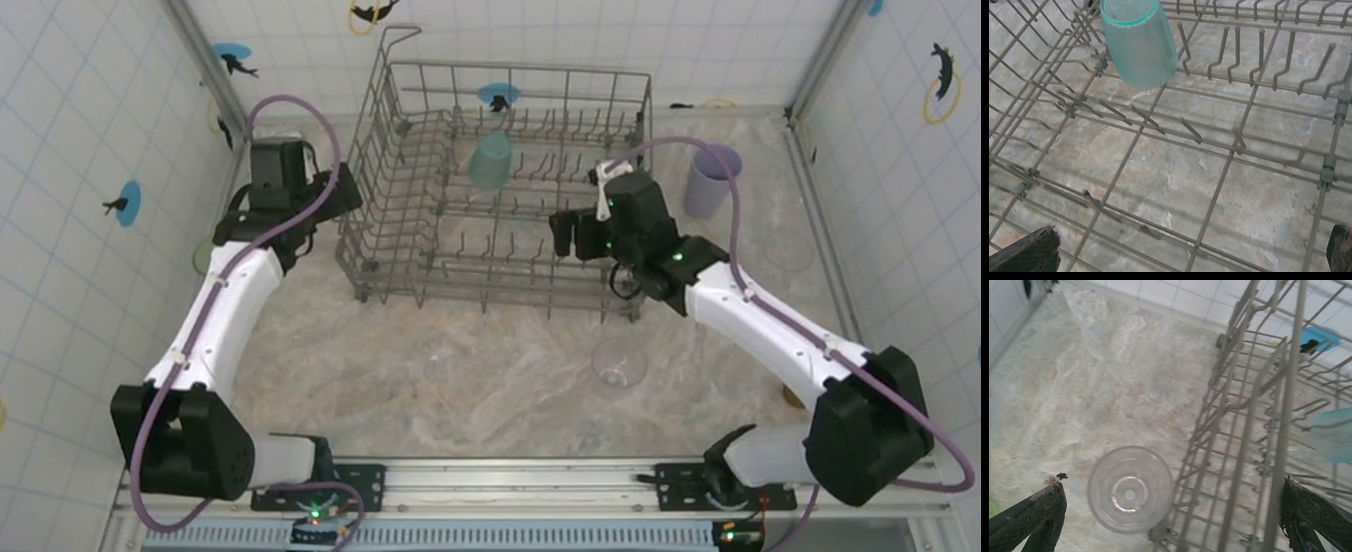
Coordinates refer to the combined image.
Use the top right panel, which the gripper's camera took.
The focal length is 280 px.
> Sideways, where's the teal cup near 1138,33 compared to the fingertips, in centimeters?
My estimate is 4.9 cm to the left.
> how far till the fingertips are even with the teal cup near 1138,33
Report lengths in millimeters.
Something like 203 mm.
